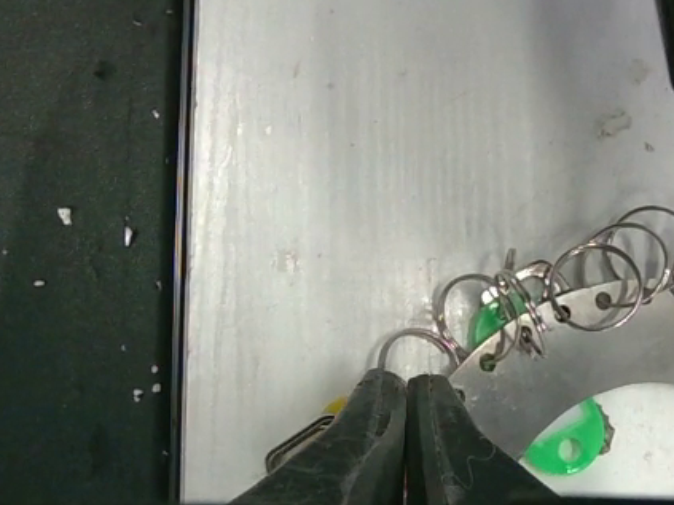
Could you estimate how far the spot at pixel 56,113 is from the camera? In centimeters, please. Leave out the unit.

17.4

Estimate the true distance between the spot at pixel 523,386 and the spot at pixel 254,252. In centimeters, please. Leave out the unit.

7.5

The spot at pixel 254,252 — depth? In centimeters, please. Leave out the unit.

17.3

Find the depth of the spot at pixel 85,136. In centimeters, please. Leave out the unit.

17.3

Based on this photo, what's the distance between the spot at pixel 18,228 and the spot at pixel 78,137? In centimeters, please. Leave out the unit.

2.5

Give the depth of the spot at pixel 217,383 relative to the camera. In centimeters, please. Leave out the unit.

16.9

depth from camera for the spot at pixel 78,137
In centimeters, please. Leave out the unit.

17.3

Tell me the distance between the camera and the spot at pixel 18,228. In centimeters, please. Leave out the unit.

17.0

